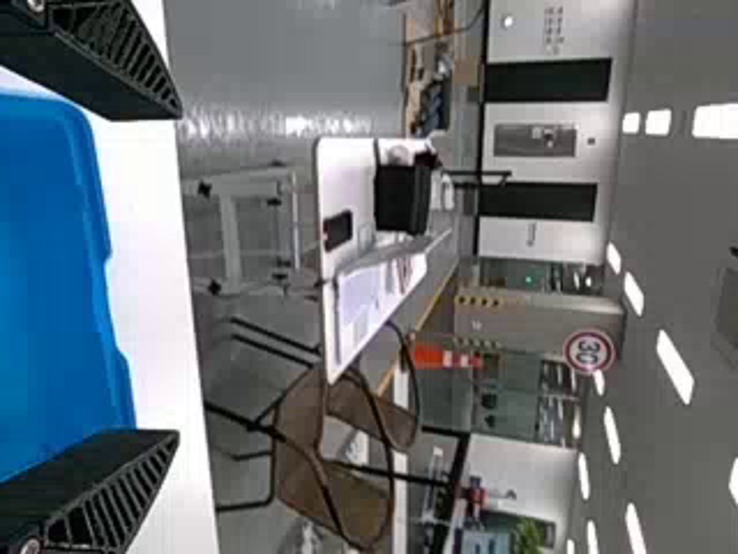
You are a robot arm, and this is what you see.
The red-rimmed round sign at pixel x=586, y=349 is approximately 1.5 ft in width.
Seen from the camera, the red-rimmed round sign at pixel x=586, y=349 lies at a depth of 15.6 ft.
